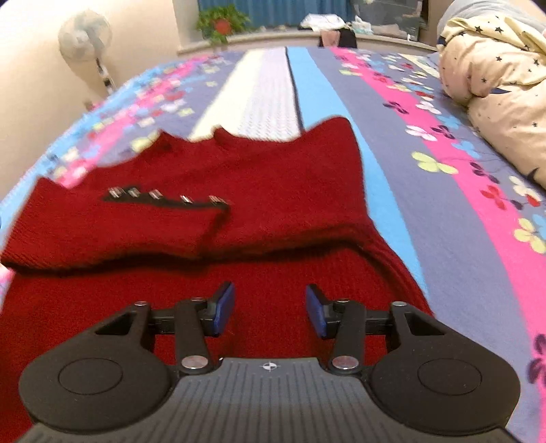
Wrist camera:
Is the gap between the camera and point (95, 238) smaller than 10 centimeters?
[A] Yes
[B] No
[B]
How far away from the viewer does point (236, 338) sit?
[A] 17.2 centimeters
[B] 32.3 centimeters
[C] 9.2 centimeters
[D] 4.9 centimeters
[A]
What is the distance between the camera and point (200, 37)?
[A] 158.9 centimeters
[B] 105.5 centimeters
[A]
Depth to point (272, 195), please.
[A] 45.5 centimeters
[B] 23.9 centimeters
[B]
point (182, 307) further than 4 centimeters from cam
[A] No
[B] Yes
[B]
